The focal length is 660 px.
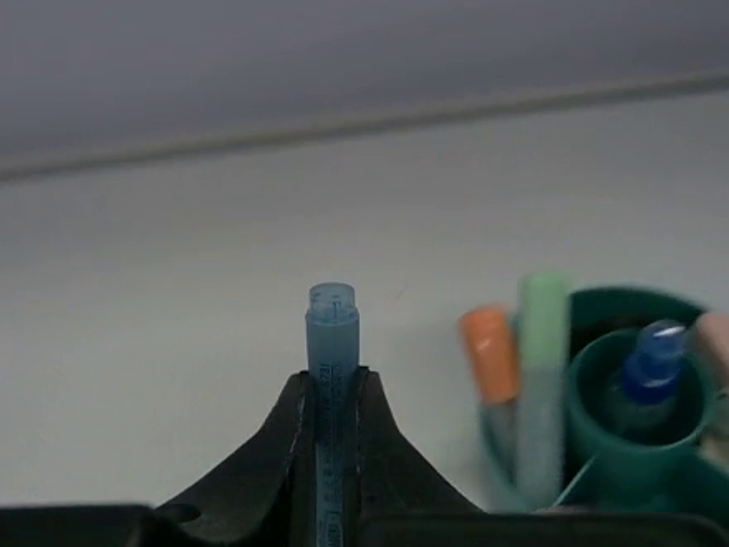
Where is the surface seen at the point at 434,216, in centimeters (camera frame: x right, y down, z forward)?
(5.7, -4.6, 53.3)

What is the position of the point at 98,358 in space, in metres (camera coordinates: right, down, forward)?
(-0.208, 0.067, 0.506)

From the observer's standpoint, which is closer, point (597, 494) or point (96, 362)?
point (597, 494)

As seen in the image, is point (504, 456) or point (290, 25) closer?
point (504, 456)

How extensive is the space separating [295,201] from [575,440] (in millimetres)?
340

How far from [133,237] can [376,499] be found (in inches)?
21.44

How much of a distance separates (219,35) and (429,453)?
38.4 centimetres

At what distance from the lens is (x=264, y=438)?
0.339ft

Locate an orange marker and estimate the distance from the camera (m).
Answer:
(491, 353), 0.312 m

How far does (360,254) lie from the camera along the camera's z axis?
524 millimetres

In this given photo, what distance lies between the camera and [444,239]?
0.517 meters

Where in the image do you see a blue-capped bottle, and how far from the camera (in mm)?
[651,362], 272 mm

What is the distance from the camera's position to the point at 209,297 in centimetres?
52.4

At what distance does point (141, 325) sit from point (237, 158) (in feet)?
0.619

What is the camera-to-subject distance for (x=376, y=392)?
0.130 m

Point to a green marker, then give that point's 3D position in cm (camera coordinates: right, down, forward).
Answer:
[544,383], at (8.4, 5.2, 30.5)

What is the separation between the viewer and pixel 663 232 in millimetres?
485

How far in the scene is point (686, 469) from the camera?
0.995ft

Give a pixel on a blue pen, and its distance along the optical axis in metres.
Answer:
[332,337], 0.132 metres

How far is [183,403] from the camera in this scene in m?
0.469

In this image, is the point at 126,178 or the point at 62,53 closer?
the point at 62,53
